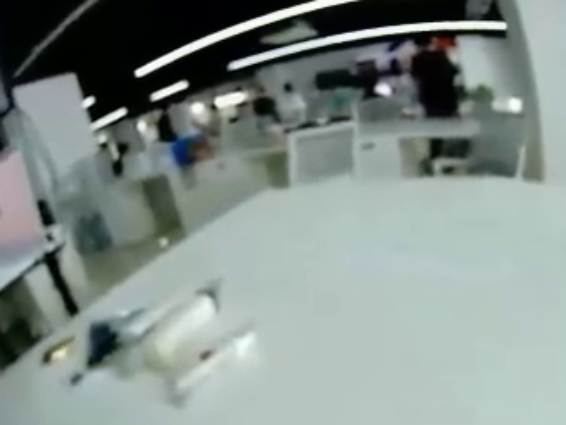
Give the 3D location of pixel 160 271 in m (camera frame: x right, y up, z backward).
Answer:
(-0.261, -0.121, -0.747)

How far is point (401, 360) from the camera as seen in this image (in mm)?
339

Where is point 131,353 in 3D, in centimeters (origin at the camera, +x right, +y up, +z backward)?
(-18.6, -17.0, -39.8)

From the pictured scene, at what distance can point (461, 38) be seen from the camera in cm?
460.2

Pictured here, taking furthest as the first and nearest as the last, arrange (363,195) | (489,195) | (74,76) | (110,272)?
(74,76)
(110,272)
(363,195)
(489,195)

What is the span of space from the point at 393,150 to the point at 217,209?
1508 millimetres

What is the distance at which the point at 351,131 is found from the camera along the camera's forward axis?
6.418 feet

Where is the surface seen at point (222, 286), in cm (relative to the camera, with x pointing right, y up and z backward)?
(-10.0, -12.3, -59.6)

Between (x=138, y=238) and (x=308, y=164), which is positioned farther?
(x=138, y=238)

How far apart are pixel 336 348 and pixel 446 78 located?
441.2 cm

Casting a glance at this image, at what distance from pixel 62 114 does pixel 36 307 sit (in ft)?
11.506

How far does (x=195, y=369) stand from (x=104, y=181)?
3973 mm

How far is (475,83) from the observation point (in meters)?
4.569

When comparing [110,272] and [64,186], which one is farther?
[64,186]

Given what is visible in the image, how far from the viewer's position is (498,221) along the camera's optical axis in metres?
0.647

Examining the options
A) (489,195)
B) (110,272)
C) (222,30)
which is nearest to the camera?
(489,195)

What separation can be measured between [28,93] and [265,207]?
4520mm

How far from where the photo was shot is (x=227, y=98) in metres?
5.434

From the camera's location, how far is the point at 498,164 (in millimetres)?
1832

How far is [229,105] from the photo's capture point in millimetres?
5451

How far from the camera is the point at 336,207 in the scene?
0.907 metres

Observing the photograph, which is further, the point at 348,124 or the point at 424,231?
the point at 348,124

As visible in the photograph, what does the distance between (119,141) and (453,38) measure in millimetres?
5212
